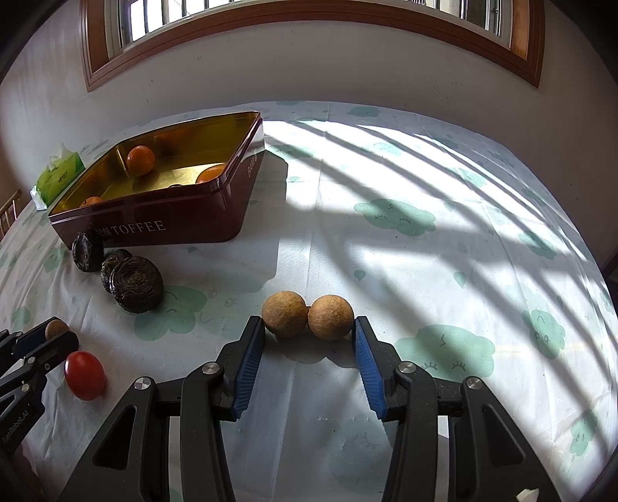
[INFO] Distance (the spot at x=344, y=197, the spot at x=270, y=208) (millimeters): 65
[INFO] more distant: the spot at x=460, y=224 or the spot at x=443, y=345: spot at x=460, y=224
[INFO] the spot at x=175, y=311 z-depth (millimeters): 132
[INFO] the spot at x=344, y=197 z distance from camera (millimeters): 202
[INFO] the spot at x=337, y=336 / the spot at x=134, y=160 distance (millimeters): 311
